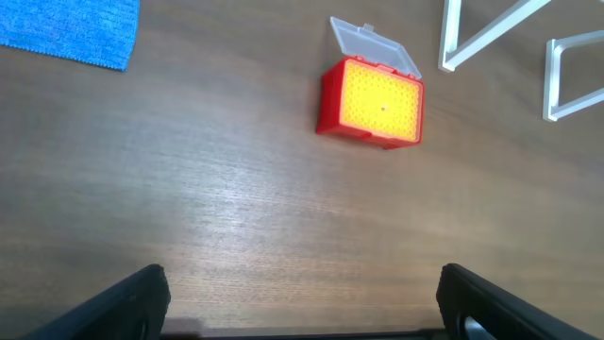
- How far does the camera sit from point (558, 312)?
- Somewhere near 23.9 in.
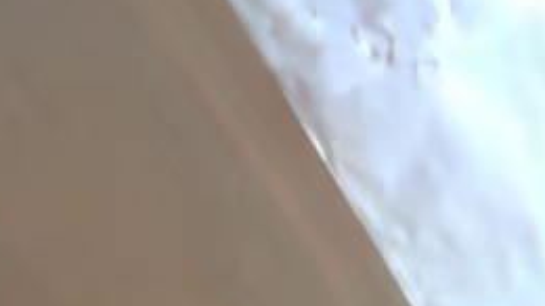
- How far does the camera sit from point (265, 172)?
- Somewhere near 21.8 in.
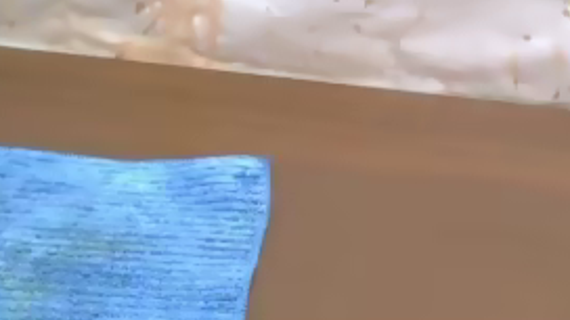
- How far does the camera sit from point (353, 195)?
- Somewhere near 18.1 in.
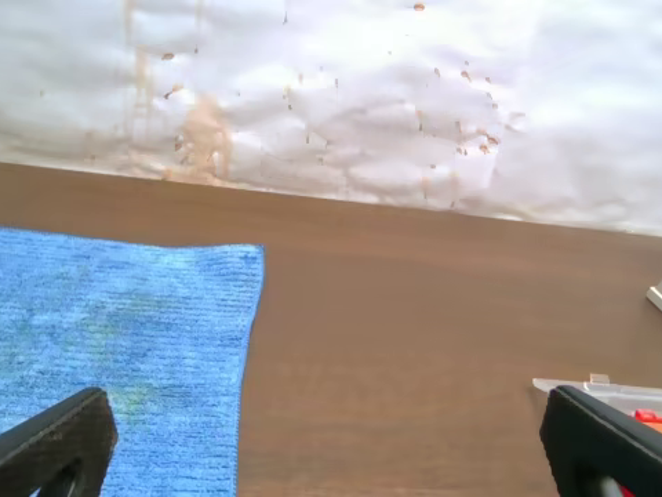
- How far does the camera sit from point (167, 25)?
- Somewhere near 20.5 in.
